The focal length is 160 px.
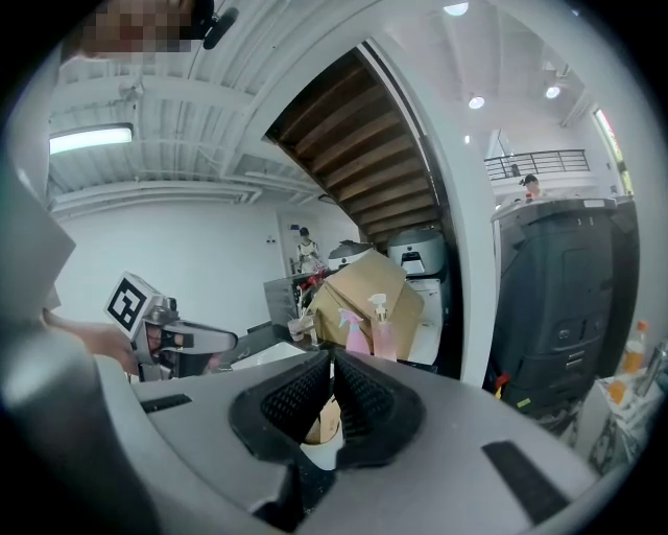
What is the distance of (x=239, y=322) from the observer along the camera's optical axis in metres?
2.333

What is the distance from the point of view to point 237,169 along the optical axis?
189.6cm

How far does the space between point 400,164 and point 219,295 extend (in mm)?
3154

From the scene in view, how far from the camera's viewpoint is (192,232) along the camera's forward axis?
75.62 inches

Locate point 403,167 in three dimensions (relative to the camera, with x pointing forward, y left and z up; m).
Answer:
(1.600, -0.810, 1.209)

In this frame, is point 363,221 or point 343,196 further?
point 363,221

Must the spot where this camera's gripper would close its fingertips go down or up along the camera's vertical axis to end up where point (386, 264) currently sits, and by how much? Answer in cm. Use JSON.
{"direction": "up", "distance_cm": 7.9}

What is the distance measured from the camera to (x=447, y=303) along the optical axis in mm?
1181

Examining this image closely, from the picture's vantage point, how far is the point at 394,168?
167.0 cm

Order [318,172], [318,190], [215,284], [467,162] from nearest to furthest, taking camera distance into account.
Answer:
[467,162] < [318,172] < [215,284] < [318,190]

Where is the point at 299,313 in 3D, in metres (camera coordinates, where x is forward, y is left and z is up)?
(1.106, 0.263, -0.325)

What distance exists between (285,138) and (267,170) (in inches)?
33.47

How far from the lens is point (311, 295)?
112.7cm

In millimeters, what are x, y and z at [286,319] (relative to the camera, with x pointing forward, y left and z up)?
(1224, 398, -408)

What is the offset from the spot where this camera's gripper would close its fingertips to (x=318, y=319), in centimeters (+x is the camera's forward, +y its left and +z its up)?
(60.6, 6.9, -18.0)

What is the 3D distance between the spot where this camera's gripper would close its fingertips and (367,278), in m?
0.601

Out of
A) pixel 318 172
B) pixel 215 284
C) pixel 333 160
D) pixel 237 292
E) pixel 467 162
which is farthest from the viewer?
pixel 237 292

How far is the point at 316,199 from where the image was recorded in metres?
3.656

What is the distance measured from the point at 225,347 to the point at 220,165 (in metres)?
2.621

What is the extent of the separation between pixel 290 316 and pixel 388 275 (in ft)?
2.619

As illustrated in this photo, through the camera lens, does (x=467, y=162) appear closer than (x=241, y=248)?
Yes

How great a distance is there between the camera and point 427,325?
2.824ft

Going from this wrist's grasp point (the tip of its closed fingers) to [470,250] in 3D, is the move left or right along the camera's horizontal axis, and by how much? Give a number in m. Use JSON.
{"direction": "right", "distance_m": 0.504}

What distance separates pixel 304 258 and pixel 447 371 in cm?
300.2

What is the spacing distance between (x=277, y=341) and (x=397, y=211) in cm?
227.2

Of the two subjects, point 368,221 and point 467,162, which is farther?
point 368,221

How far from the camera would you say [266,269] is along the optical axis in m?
2.774
